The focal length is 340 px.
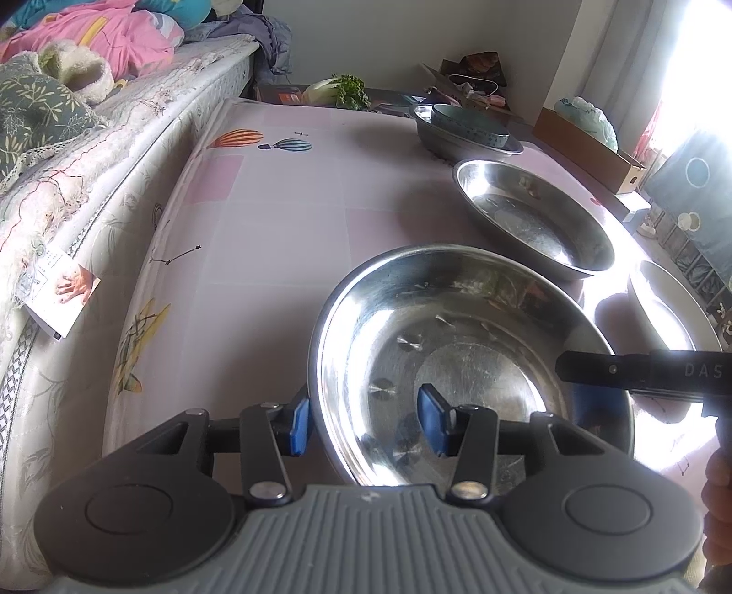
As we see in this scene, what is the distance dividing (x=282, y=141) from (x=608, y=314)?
41.5cm

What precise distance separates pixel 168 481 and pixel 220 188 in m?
0.292

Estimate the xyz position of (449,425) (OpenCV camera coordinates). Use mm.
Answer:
(25, 35, 99)

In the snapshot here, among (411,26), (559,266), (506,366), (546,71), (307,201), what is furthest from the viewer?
(411,26)

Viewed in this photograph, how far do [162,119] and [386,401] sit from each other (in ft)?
1.579

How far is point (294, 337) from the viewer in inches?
7.73

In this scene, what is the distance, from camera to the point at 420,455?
15.3 cm

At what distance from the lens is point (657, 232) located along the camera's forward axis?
1.800 metres

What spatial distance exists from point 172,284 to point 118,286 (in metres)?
0.188

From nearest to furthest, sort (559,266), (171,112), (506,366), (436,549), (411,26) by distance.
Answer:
(436,549) < (506,366) < (559,266) < (171,112) < (411,26)

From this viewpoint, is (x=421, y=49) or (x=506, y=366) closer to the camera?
(x=506, y=366)

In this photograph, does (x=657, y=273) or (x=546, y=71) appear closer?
(x=657, y=273)

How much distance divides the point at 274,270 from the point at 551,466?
8.16 inches

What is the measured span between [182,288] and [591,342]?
27.1cm

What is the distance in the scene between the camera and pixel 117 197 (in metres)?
0.300

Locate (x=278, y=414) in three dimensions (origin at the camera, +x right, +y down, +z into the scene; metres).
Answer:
(-0.028, 0.031, 0.100)

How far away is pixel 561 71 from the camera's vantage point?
108.8 cm

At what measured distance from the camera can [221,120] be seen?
42.5 centimetres

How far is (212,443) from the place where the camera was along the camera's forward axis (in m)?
0.084

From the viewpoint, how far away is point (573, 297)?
0.927 ft

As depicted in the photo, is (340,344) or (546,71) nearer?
(340,344)

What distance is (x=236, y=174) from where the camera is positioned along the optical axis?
30.6 cm

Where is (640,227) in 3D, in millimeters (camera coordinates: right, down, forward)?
(1853, -587, 1730)
